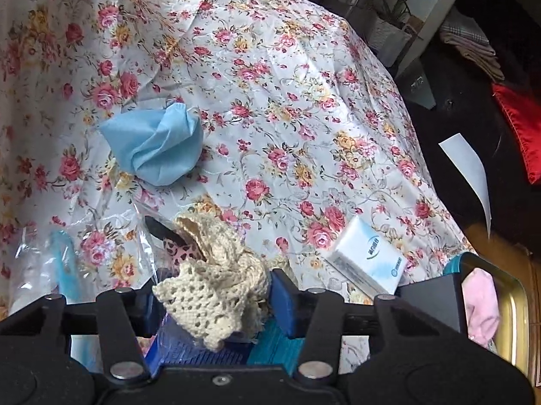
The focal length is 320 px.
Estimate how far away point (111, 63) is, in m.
0.30
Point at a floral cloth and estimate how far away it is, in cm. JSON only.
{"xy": [27, 38], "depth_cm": 21.4}
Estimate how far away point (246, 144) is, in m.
0.34
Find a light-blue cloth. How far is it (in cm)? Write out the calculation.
Position in the image: (156, 145)
Edges: (118, 163), (199, 119)
Apparent span = sqrt((199 - 118)**2 + (163 - 119)**2) = 92 px
True span ~ 8.3 cm
Depth = focal length * true span / apparent span = 320 * 8.3 / 92 = 28.9 cm
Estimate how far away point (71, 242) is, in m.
0.24
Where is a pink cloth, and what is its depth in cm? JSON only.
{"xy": [481, 301], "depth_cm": 25.4}
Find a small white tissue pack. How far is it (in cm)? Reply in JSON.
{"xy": [361, 253], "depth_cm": 27.2}
